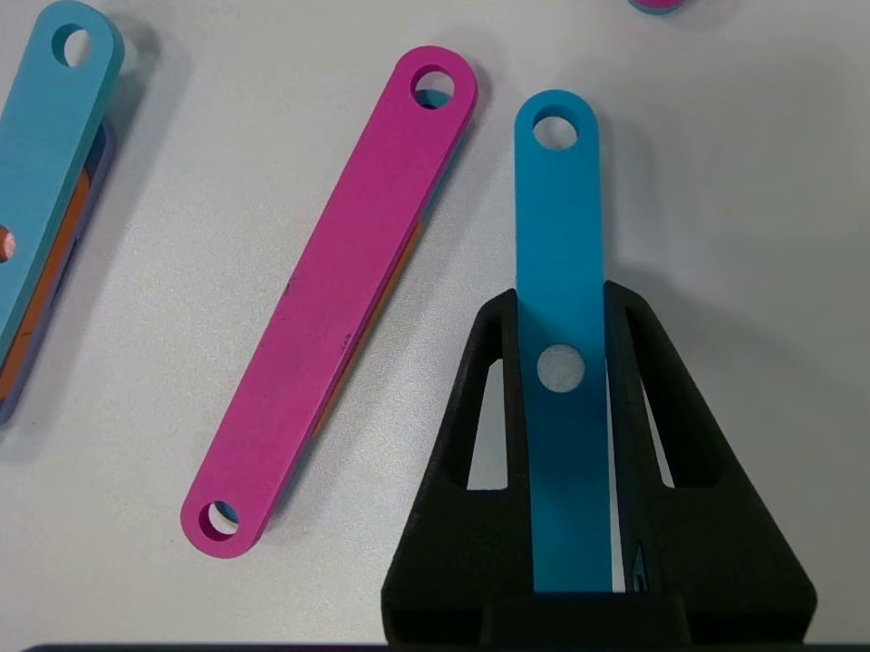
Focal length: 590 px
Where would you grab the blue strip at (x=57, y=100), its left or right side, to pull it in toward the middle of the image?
Right.
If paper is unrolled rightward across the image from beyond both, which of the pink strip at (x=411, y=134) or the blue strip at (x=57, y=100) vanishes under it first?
The blue strip.
